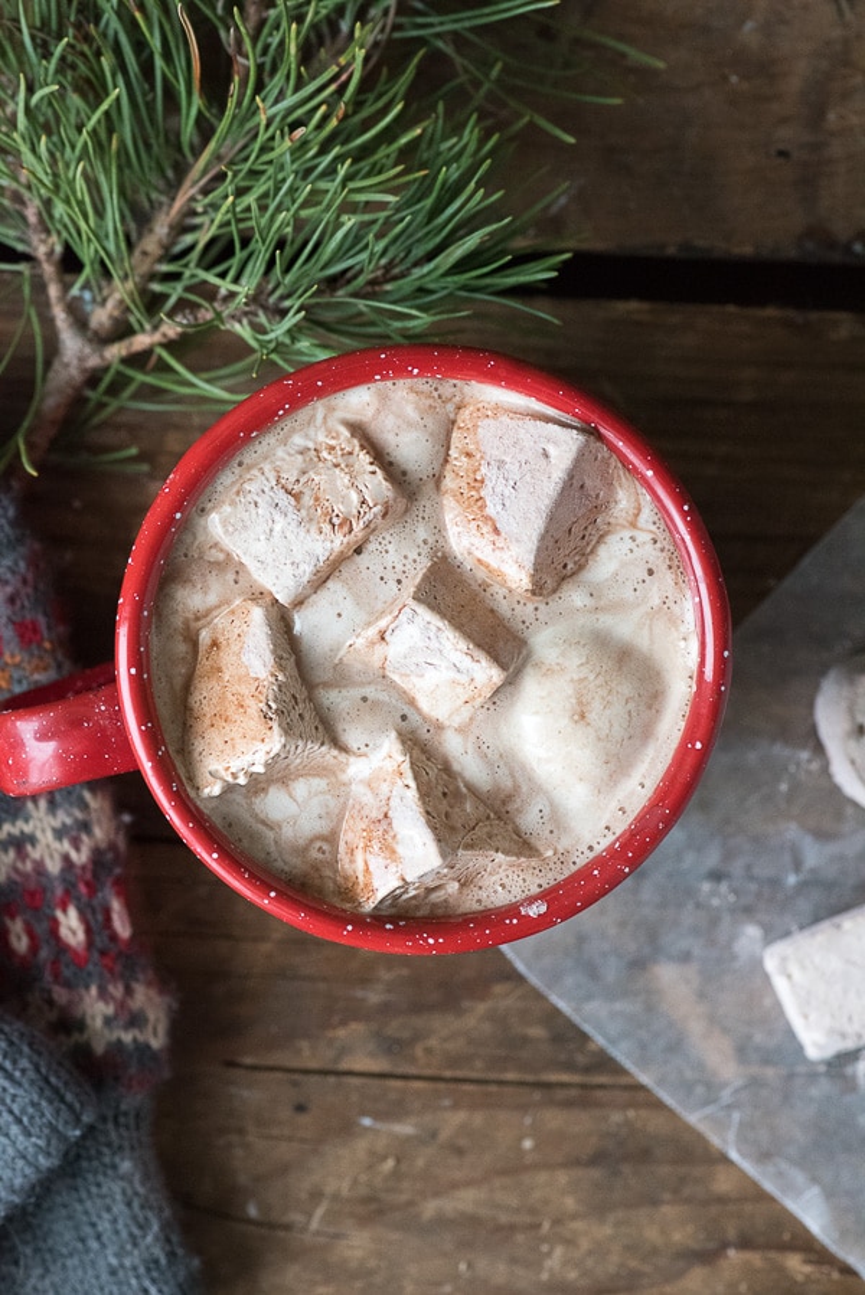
**Question:** What's the distance from my viewpoint to the white speckled rim? Round it. Tell me briefly.
**Answer:** 0.27 m, roughly.

**Question:** The hot chocolate at pixel (x=423, y=647) to the spot at (x=387, y=854), how far? Round it. Tell me briefly.
**Answer:** Approximately 0.03 m.

**Question:** What's the front-to-back distance from the hot chocolate at pixel (x=423, y=647) to the spot at (x=620, y=84), relative to the camera? Round it. Tell me briefly.
**Answer:** Approximately 0.05 m.

**Question:** Estimate depth: the spot at (x=90, y=607). Round it. Tell me briefly.
**Answer:** Looks like 0.33 m.

